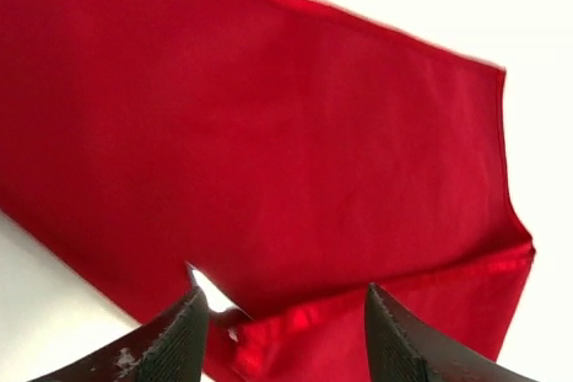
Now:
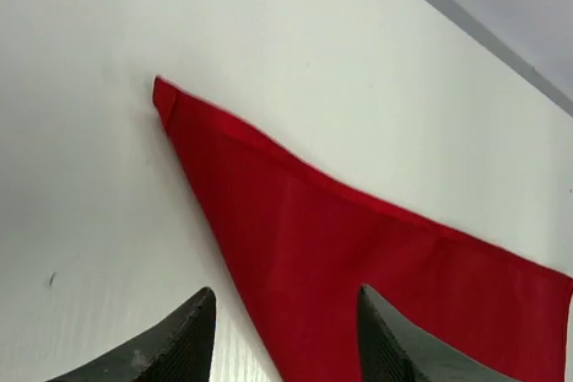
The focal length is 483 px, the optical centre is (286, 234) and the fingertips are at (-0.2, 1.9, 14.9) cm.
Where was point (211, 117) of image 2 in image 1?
out of view
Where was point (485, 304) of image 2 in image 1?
[384, 102]
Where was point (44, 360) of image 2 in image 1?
out of view
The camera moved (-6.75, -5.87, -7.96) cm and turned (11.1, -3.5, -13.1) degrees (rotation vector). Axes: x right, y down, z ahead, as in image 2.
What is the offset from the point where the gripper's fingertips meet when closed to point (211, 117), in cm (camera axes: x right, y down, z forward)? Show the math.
Match in image 1: out of view, so can't triangulate
Depth ≈ 20.8 cm
Right of the camera = (x - centre x) · depth / focal length = (211 - 286) · 20.8 / 483 = -3.2 cm
Down from the camera = (y - centre y) · depth / focal length = (117 - 234) · 20.8 / 483 = -5.0 cm
Offset = (right, down, depth) - fingertips = (-3.2, -5.0, 20.8) - (-0.2, 1.9, 14.9) = (-3.0, -6.9, 5.9) cm
Between the fingers? no
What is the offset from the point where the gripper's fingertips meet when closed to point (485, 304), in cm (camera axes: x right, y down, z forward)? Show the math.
Match in image 1: (384, 102)
Lens distortion: small
Without the rotation = (384, 102) rotated by (-11.1, 3.5, 13.1) degrees = (428, 225)
Shift in y = 225 - 304 = -79 px
Pixels from centre = 225 - 234 = -9 px
Depth = (focal length · move down - pixels from centre · move ahead) / shift = (483 · (-5.87) - (-9) · (-7.96)) / (-79) = (-2835.21 - 71.64) / (-79) = -2906.85 / (-79) = 36.8 cm
Right of the camera = (x - centre x) · depth / focal length = (485 - 286) · 36.8 / 483 = 15.2 cm
Down from the camera = (y - centre y) · depth / focal length = (304 - 234) · 36.8 / 483 = 5.3 cm
Offset = (right, down, depth) - fingertips = (15.2, 5.3, 36.8) - (-0.2, 1.9, 14.9) = (15.4, 3.4, 21.9) cm
Between the fingers? no
